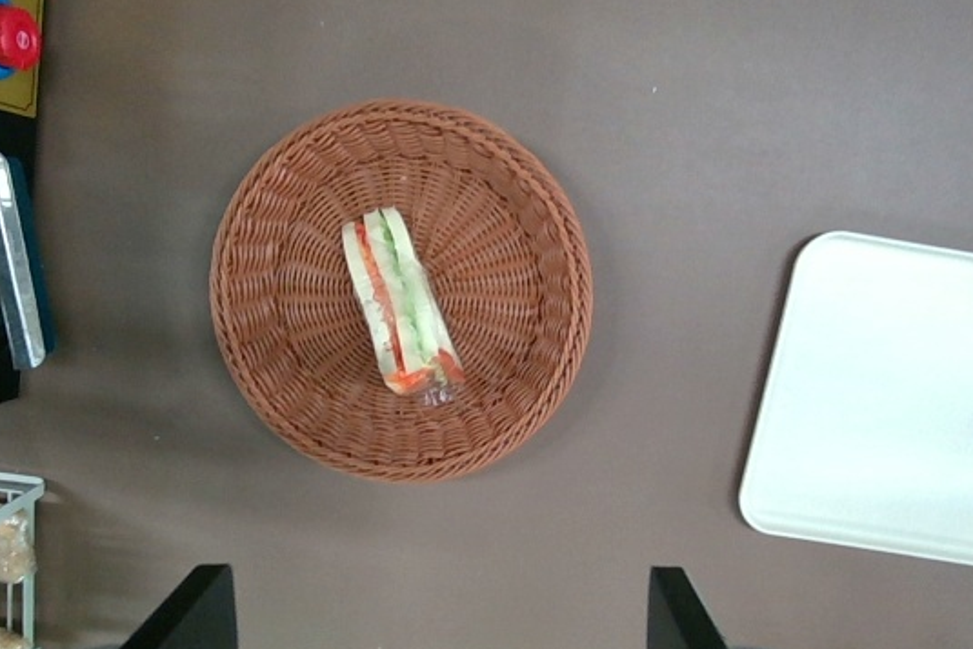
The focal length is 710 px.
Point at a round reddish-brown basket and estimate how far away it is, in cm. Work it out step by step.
Location: (277, 360)
Edges: (210, 291), (593, 291)
Size in pixels = 593 - 210 = 383 px
True size ≈ 29.4 cm
Distance = focal length * true size / size in pixels = 710 * 29.4 / 383 = 54.5 cm
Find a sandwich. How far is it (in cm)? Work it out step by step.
Location: (399, 308)
Edges: (363, 214), (433, 403)
Size in pixels = sqrt((433 - 363)^2 + (403 - 214)^2) = 202 px
True size ≈ 15.6 cm
Distance = focal length * true size / size in pixels = 710 * 15.6 / 202 = 54.8 cm
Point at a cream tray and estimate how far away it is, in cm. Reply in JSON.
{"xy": [932, 399], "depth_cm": 59.7}
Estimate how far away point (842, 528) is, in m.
0.622
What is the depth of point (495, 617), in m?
0.650
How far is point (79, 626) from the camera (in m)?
0.663
